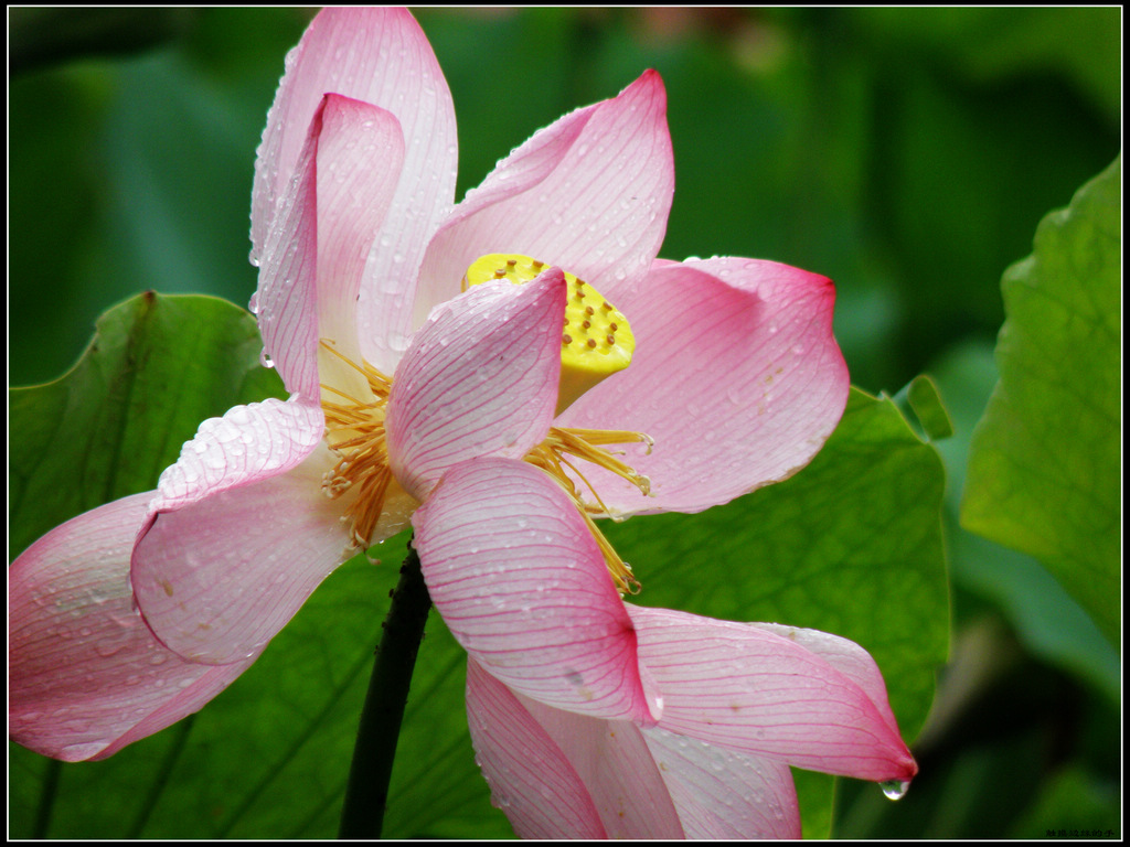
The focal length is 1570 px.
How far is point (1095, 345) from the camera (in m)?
0.434
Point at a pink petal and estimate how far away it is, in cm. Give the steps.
Position in the image: (430, 153)
Edges: (353, 8), (393, 367)
Size in pixels = √((393 - 353)² + (367 - 8)²) = 361 px
Real size ≈ 7.5 cm
Distance = focal length × real size / size in pixels = 1570 × 7.5 / 361 = 32.6 cm
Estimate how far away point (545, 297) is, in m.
0.271
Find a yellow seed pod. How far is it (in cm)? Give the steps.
Position in the image: (581, 328)
Edges: (490, 253), (621, 368)
Size in pixels = √((621 - 490)² + (368 - 253)²) = 174 px
Real size ≈ 3.4 cm
Distance = focal length × real size / size in pixels = 1570 × 3.4 / 174 = 30.7 cm
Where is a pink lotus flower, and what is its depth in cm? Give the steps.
Position in the image: (470, 442)
Edges: (16, 565), (830, 429)
Size in pixels = √((830 - 16)² + (565 - 429)²) = 825 px
Real size ≈ 15.1 cm
Distance = focal length × real size / size in pixels = 1570 × 15.1 / 825 = 28.7 cm
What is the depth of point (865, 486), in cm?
39.5
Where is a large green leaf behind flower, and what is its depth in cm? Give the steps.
Position in the image: (321, 661)
Edges: (16, 546), (938, 579)
Size in pixels = √((938 - 16)² + (579 - 546)²) = 923 px
Real size ≈ 22.7 cm
Distance = focal length × real size / size in pixels = 1570 × 22.7 / 923 = 38.6 cm
